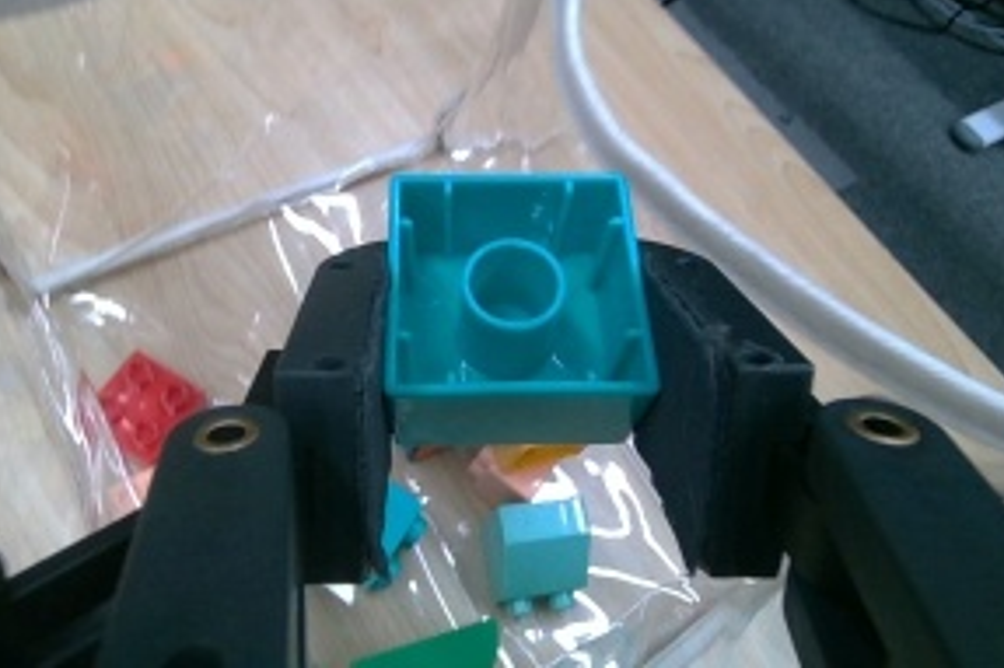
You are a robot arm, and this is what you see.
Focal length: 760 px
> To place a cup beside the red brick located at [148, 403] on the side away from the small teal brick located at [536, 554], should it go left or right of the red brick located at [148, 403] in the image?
left
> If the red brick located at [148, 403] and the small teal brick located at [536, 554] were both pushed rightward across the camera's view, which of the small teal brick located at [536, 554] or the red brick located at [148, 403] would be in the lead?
the small teal brick
